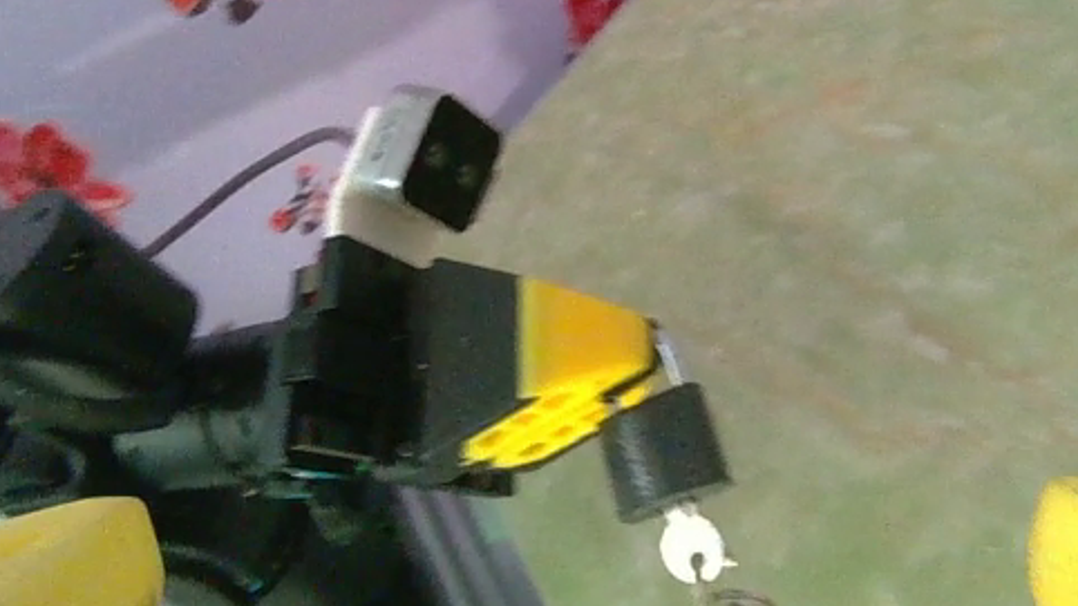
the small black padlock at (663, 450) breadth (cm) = 3
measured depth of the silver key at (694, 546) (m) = 0.22
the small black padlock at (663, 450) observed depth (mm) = 230
